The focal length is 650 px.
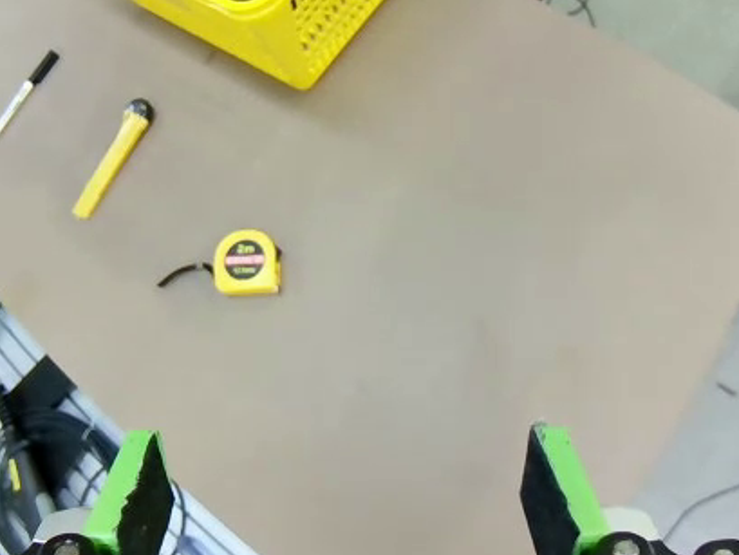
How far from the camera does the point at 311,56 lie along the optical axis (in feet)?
1.95

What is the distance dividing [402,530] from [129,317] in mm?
326

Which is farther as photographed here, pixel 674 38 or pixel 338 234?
pixel 674 38

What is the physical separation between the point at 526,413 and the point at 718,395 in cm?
108.2

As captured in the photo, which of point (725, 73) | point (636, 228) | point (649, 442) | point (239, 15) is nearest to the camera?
point (239, 15)

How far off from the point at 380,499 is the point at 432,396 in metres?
0.10

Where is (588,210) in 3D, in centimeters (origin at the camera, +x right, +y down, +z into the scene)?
(19.6, -5.8, 56.8)

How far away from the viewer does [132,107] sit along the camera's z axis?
658 millimetres

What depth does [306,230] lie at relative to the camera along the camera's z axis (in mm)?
606

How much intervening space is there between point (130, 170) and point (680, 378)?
0.57m

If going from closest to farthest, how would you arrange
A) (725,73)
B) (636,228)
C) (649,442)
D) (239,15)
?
(239,15)
(649,442)
(636,228)
(725,73)

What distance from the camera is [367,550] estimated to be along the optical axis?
20.58 inches

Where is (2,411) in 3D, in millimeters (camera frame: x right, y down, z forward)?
(-460, 175, 733)

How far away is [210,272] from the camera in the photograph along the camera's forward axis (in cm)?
61.1

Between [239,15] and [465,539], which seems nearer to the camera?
[239,15]

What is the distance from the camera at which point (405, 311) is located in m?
0.57

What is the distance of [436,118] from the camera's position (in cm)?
61.5

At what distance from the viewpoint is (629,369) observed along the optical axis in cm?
52.7

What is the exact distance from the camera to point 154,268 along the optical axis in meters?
0.62

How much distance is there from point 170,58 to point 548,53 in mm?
410

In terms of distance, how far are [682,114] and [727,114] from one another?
1.96 inches

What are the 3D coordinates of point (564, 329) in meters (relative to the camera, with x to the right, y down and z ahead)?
(0.166, 0.045, 0.545)

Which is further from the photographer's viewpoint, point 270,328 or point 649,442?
point 270,328
